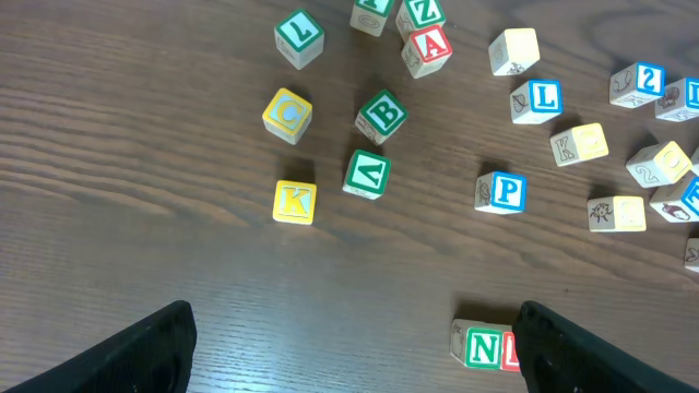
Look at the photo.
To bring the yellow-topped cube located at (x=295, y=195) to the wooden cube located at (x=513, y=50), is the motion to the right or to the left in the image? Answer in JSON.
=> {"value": "right"}
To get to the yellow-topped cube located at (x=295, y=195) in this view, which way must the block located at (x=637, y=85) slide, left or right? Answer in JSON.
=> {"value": "left"}
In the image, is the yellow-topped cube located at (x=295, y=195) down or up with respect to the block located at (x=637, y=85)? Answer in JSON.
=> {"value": "down"}
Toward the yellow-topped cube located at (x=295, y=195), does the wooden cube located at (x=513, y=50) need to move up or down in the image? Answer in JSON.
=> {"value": "down"}
